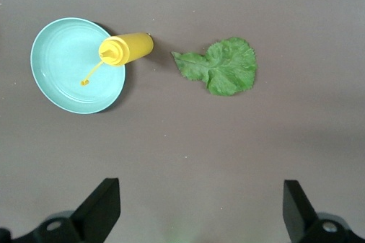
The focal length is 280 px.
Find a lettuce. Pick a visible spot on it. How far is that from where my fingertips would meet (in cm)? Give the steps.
Where the fingertips would meet: pixel (204, 186), depth ≈ 16.4 cm
Lettuce: pixel (219, 65), depth ≈ 55.6 cm
Forward = object depth - fingertip depth = 55.6 - 16.4 = 39.2 cm
Right of the fingertips ≈ 0.5 cm
Down from the fingertips ≈ -9.9 cm
Straight-line distance = √(forward² + right² + down²) = √(39.2² + 0.5² + (-9.9)²) = 40.4 cm
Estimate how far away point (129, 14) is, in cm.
55.3
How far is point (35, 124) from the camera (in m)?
0.628
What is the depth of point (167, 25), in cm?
55.3
